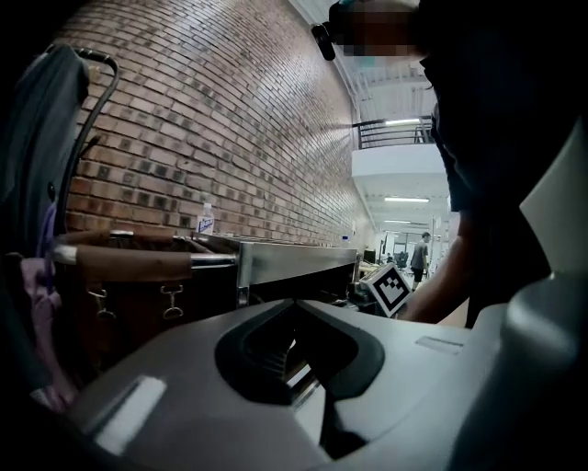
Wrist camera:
(1) is the camera less than 1.1 m away from the brick wall seen at (230, 120)
Solution: yes
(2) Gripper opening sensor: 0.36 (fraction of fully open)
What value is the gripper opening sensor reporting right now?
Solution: The gripper opening sensor reads 0.36 of fully open.
(3) What's the as-the-crow-flies distance from the point at (346, 173) to the point at (395, 239)? I need it in m.
Solution: 3.859 m
(4) Estimate the distance that separates the point at (241, 159) and the brick wall seen at (230, 120). I need it in m.
Solution: 0.230 m
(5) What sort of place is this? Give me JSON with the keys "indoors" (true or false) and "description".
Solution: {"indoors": true, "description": "a large, high-ceilinged room with a raised level behind a railing in the background"}
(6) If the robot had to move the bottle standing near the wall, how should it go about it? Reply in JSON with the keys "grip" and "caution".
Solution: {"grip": "close gently around the middle of the bottle", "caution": "keep it upright so it doesn't tip or spill"}
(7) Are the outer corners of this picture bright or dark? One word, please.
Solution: Dark
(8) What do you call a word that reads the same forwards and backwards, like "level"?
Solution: It's called a palindrome.
(9) Give me the range from the camera to the point at (346, 173). I need it in m.
Solution: 2.315 m
